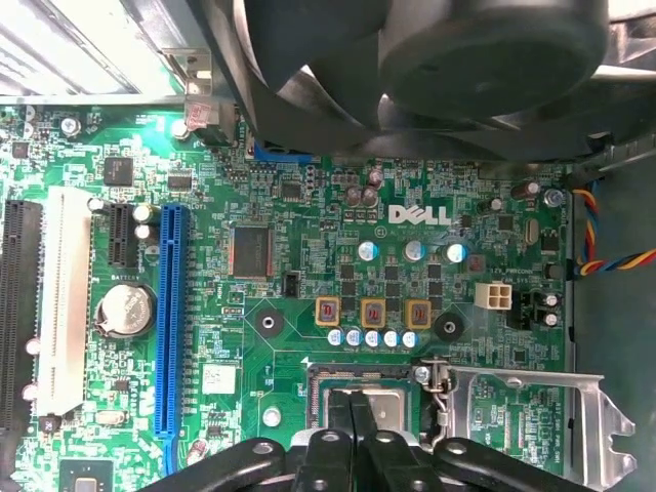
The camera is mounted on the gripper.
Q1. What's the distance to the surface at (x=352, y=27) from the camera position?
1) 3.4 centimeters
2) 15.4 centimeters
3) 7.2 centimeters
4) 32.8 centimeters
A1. 3

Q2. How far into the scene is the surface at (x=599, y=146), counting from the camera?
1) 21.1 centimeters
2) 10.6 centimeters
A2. 2

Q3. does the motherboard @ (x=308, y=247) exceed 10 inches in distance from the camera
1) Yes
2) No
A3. 2

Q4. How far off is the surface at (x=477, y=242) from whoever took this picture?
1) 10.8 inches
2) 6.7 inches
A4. 2

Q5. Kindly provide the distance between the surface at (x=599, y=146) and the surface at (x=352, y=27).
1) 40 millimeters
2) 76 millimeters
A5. 2

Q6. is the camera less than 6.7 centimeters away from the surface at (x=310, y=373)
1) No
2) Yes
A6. 1

